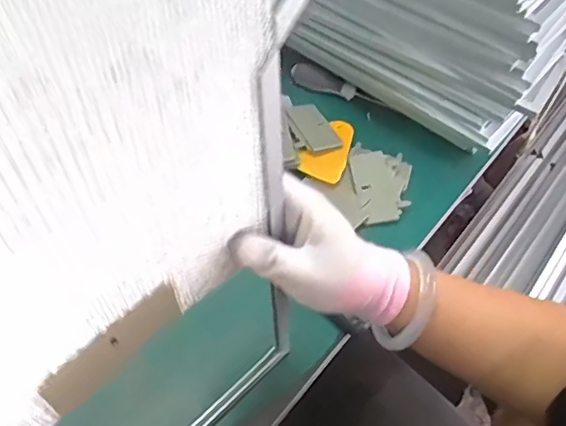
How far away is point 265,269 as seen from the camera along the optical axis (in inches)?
13.77

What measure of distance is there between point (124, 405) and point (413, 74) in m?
0.446

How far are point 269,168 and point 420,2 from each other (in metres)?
0.325

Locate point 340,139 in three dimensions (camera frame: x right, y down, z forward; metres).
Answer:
(0.068, -0.087, 0.650)

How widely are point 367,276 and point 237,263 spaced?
89 millimetres

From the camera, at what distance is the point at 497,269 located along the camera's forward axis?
42.20 inches

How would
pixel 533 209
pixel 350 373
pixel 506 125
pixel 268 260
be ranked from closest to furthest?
pixel 268 260
pixel 506 125
pixel 350 373
pixel 533 209

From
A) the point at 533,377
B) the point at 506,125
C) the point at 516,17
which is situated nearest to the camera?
the point at 533,377

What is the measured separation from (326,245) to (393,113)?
37.1 centimetres

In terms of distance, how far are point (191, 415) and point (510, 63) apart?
1.459ft

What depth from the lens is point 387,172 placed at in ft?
2.038

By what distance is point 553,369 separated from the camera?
40.0 centimetres

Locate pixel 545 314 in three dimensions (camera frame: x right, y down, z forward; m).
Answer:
(0.202, 0.078, 0.420)

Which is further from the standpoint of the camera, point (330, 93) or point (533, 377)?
point (330, 93)

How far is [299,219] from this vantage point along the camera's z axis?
35.2 cm

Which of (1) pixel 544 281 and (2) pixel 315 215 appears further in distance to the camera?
(1) pixel 544 281

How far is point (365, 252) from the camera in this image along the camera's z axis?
1.261 ft

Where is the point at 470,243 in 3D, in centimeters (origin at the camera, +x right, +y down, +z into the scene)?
(36.5, 5.9, 106.5)

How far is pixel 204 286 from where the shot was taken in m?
0.354

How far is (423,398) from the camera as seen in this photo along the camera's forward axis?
64.6cm

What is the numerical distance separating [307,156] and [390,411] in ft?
1.019

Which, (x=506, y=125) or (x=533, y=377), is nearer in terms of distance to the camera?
(x=533, y=377)

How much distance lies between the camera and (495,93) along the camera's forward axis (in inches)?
22.10
